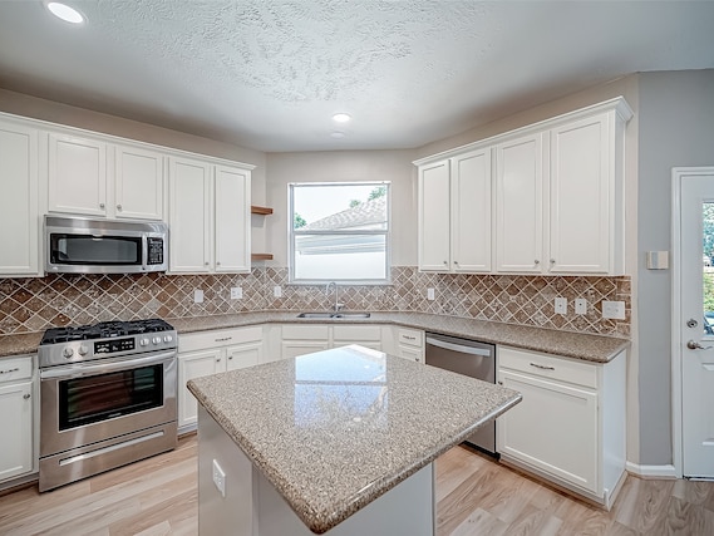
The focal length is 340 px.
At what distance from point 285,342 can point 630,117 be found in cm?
323

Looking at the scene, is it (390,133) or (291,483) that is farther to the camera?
(390,133)

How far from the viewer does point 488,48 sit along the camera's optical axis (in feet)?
6.65

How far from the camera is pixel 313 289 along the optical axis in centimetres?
384

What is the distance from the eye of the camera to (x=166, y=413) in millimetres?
2585

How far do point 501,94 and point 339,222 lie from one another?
2.00 metres

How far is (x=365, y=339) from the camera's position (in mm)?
3239

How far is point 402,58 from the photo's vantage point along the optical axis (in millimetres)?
2128

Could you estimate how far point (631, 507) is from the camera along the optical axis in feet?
6.60

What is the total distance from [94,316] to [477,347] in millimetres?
3068

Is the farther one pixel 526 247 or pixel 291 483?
pixel 526 247

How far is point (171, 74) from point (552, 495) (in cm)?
368

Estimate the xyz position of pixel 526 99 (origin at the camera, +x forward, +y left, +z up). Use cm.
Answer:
(267, -132, 131)

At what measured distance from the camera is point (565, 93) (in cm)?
258

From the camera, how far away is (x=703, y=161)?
7.43 ft

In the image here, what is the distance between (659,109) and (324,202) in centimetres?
290

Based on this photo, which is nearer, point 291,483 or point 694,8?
point 291,483

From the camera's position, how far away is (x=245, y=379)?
1.46 meters

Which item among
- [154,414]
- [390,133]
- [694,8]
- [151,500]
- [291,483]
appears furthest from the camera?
[390,133]

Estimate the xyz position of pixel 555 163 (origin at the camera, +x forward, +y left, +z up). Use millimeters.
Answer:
(2411, -1393, 734)

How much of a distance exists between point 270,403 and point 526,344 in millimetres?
1781

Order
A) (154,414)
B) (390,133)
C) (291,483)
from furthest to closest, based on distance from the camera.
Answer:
(390,133) > (154,414) > (291,483)

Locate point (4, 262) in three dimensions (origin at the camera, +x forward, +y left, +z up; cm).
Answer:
(224, 235, 3)
